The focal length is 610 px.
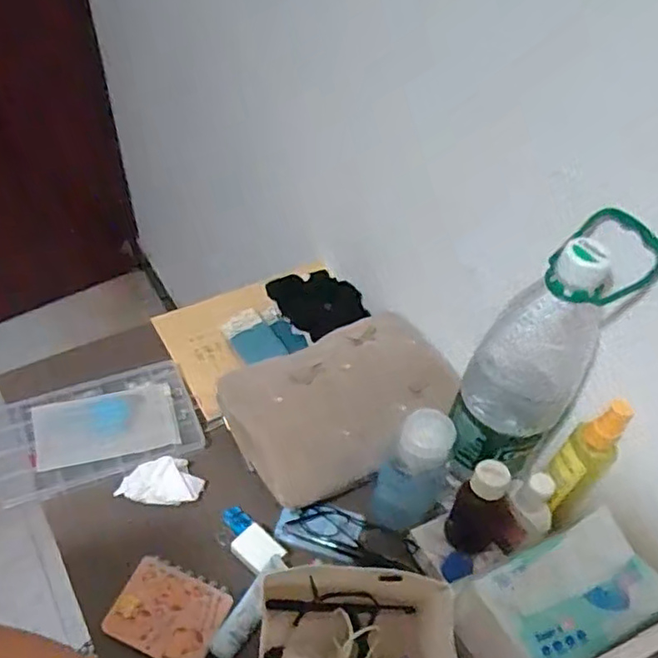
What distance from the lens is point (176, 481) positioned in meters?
0.616

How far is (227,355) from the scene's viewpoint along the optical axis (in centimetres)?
78.1

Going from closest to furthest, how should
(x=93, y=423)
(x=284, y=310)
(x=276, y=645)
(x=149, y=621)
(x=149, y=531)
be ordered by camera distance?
(x=276, y=645), (x=149, y=621), (x=149, y=531), (x=93, y=423), (x=284, y=310)

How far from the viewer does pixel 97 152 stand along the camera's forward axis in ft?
1.742

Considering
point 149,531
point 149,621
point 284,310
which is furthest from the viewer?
point 284,310

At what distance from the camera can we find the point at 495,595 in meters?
0.443

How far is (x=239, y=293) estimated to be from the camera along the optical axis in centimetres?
83.5

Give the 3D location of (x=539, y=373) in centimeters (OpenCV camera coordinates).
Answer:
(16.5, 4.0, 49.2)

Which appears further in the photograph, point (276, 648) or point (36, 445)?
point (36, 445)

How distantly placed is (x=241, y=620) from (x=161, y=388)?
306 millimetres

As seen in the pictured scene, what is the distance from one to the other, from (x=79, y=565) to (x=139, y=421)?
0.539 ft

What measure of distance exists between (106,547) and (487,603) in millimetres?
378

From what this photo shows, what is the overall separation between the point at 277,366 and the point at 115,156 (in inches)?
10.14

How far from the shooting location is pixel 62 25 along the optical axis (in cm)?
35.6

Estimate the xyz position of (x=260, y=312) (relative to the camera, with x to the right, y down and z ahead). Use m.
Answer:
(-0.094, -0.015, 0.815)

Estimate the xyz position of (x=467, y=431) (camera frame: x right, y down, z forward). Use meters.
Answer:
(0.126, 0.099, 0.561)

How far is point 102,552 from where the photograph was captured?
578mm

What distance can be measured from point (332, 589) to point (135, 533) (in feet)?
0.778

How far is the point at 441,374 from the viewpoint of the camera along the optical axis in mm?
659

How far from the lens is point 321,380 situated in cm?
64.3

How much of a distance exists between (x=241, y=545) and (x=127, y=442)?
0.574 ft

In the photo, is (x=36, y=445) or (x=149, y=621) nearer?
(x=149, y=621)
